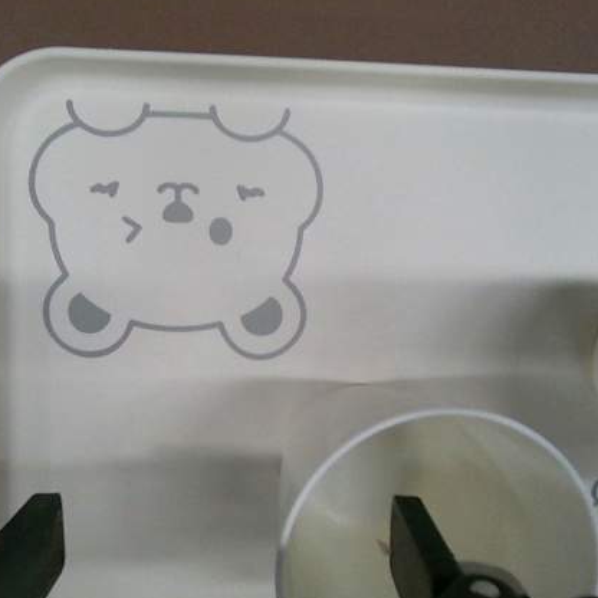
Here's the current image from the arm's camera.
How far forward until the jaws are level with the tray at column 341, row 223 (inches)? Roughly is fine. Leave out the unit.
2
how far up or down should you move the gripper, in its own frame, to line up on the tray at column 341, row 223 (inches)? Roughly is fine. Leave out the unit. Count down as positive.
-4
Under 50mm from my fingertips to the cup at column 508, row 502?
No.
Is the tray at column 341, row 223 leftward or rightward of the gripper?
right
